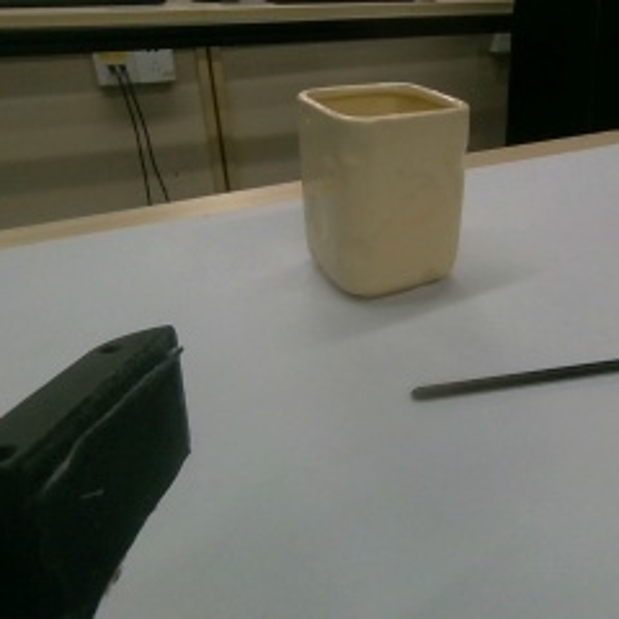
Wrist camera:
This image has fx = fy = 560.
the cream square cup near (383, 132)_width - 0.095 m
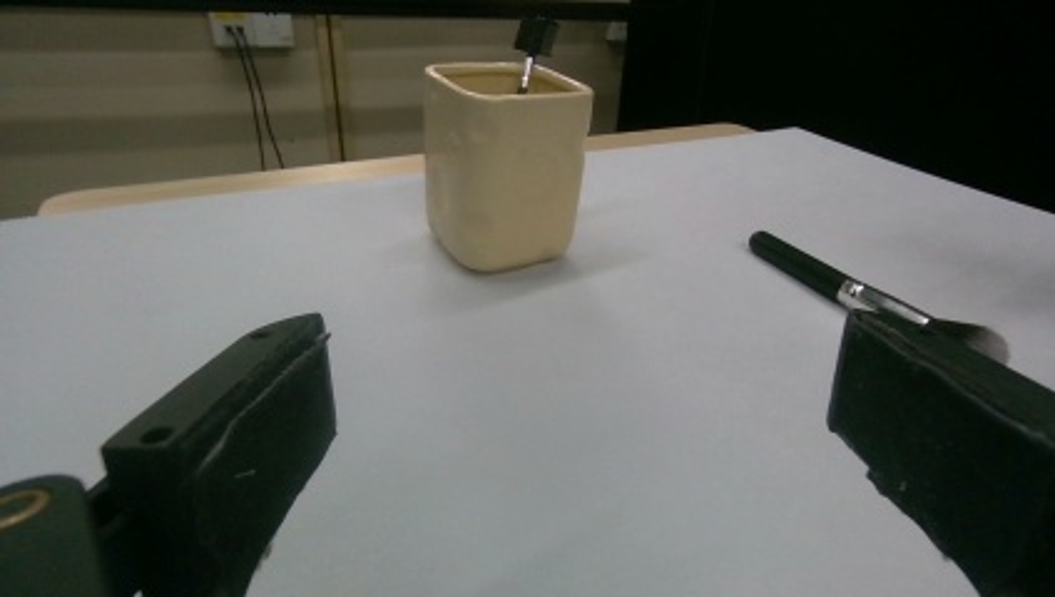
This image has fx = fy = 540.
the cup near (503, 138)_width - 0.095 m
